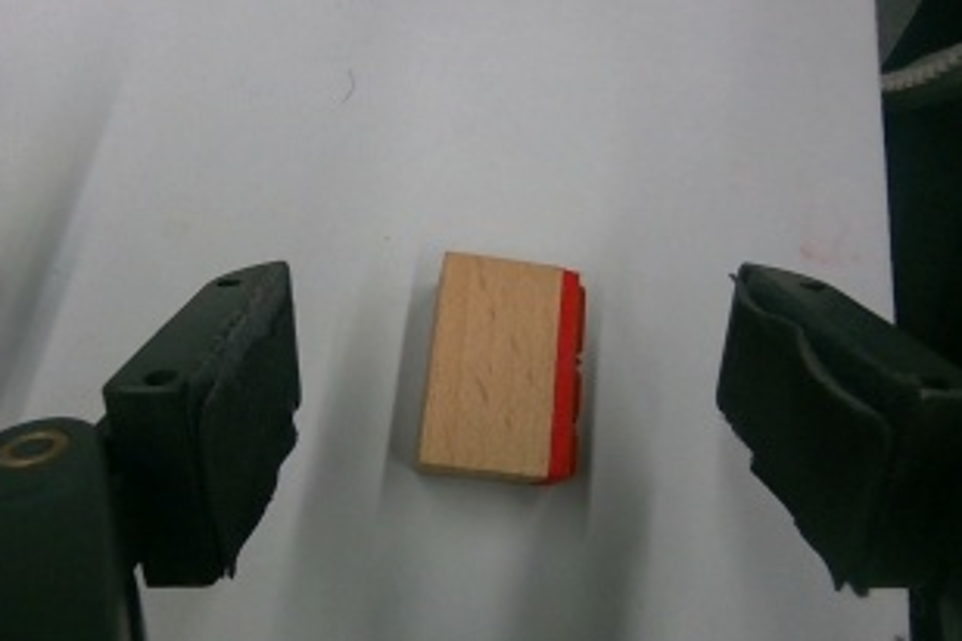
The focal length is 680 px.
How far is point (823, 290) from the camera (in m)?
0.089
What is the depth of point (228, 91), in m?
0.134
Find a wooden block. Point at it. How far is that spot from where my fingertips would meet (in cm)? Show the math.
Where the fingertips would meet: at (524, 348), depth ≈ 11.2 cm
Wooden block: at (505, 337), depth ≈ 11.0 cm
Forward = object depth − fingertip depth = 11.0 − 11.2 = -0.2 cm
Right of the fingertips ≈ -0.3 cm
Down from the fingertips ≈ -0.2 cm
Distance = √(forward² + right² + down²) = √((-0.2)² + (-0.3)² + (-0.2)²) = 0.4 cm
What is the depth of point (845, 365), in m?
0.076
